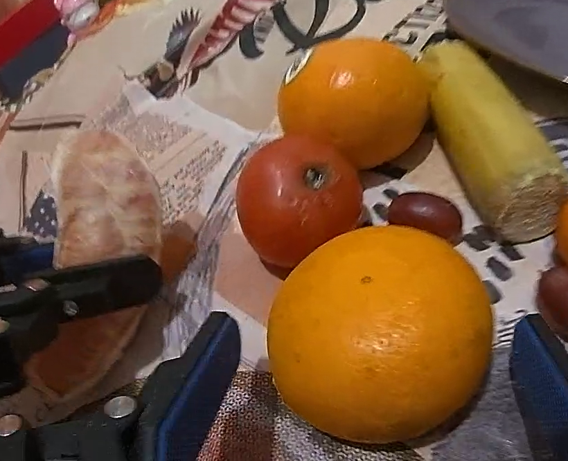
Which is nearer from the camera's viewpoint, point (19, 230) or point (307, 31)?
point (307, 31)

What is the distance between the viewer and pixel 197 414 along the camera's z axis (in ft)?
0.287

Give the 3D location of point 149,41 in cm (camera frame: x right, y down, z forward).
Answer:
(-11.8, -15.2, 32.0)

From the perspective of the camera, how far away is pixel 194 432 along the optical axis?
8.5cm

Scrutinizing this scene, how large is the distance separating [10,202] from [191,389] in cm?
33.6

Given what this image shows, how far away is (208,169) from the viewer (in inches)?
8.70

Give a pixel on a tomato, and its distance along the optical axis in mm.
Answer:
[300,197], 138 mm

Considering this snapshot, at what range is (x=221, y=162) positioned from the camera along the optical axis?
0.222m

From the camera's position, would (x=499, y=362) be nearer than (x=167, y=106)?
Yes

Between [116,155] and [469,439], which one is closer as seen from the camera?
[469,439]

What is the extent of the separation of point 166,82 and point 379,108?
7.92 inches

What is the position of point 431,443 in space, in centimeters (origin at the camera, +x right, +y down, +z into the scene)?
(4.0, 6.3, 10.8)

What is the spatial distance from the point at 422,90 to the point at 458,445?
0.447ft

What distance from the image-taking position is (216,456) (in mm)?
123

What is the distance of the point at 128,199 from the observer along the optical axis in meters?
0.150

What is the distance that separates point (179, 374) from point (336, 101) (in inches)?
4.49

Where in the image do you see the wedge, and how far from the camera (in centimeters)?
[106, 203], 14.7 centimeters

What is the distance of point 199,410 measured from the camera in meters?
0.089

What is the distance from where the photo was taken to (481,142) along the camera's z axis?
14.3 centimetres
